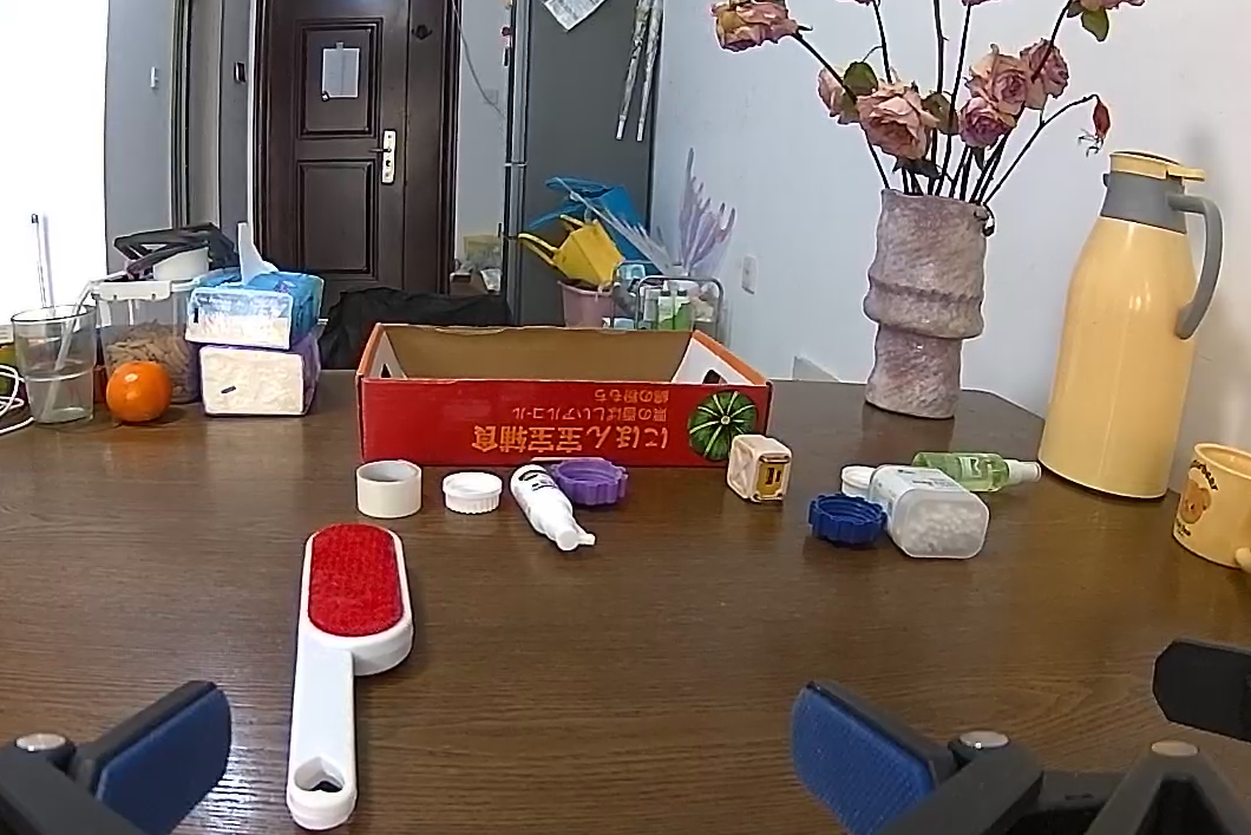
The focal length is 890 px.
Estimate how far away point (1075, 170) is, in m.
0.918
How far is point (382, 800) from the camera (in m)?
0.329
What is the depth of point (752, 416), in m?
0.692
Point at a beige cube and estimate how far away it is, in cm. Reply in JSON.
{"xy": [757, 458], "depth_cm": 62.6}
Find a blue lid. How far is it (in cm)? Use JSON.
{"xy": [849, 522], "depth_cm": 56.0}
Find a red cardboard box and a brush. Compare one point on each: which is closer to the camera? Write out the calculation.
Red cardboard box: pixel (443, 395), depth ≈ 66.2 cm
Brush: pixel (357, 608), depth ≈ 41.4 cm
Depths: 41.4 < 66.2
Closer to the camera: brush
